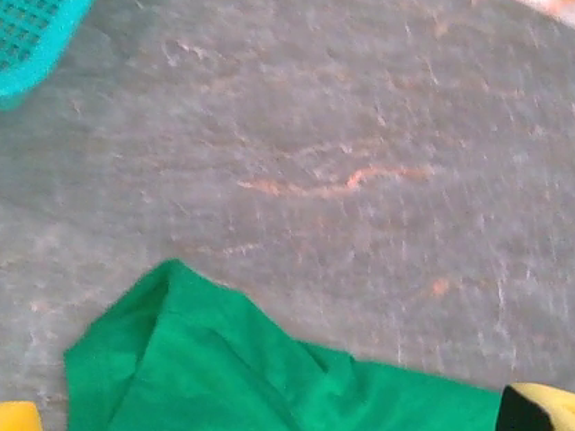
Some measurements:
How far away from the viewer does point (x=153, y=321) sit? A rough figure will do.

0.34 metres

camera to point (x=321, y=218) distance pls
A rough figure will do.

0.43 metres

Which one is closer up, point (x=268, y=110) or point (x=115, y=227)?

point (x=115, y=227)

